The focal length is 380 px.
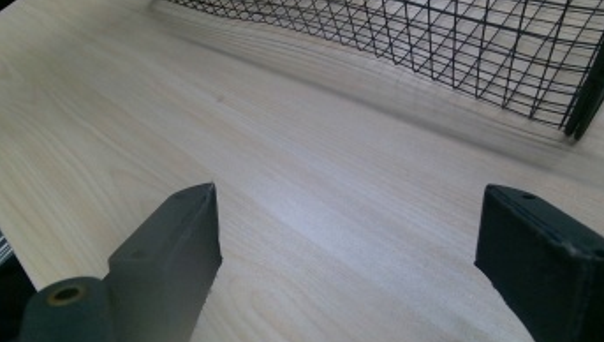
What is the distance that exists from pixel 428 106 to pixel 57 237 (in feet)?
0.741

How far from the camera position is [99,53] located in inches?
13.54

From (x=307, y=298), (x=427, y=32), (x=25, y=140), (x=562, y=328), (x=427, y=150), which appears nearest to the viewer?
(x=562, y=328)

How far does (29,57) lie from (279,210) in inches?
13.56

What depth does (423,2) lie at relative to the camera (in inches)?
9.81

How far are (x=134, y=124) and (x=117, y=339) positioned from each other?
0.236 m

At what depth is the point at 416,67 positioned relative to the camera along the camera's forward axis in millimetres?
218

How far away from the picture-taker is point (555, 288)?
7.1 centimetres

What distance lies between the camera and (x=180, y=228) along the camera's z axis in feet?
0.253

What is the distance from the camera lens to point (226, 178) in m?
0.215

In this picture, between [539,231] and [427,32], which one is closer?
[539,231]

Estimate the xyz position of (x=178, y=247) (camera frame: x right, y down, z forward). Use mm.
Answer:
(-23, 15, 73)

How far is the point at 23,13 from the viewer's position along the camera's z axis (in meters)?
0.455

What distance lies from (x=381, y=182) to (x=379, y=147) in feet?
0.070

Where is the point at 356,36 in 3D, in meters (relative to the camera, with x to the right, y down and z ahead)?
(0.036, -0.088, 0.251)

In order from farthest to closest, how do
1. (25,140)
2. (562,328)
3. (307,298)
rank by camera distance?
(25,140) → (307,298) → (562,328)

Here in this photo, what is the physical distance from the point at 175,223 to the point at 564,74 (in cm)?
19.8

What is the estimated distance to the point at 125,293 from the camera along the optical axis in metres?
0.067

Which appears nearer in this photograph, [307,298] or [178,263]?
[178,263]

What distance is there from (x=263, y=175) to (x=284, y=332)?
0.083 m

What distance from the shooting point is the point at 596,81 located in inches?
5.42

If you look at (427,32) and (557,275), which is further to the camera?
(427,32)

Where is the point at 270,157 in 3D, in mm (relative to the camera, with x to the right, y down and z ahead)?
(-17, -7, 213)
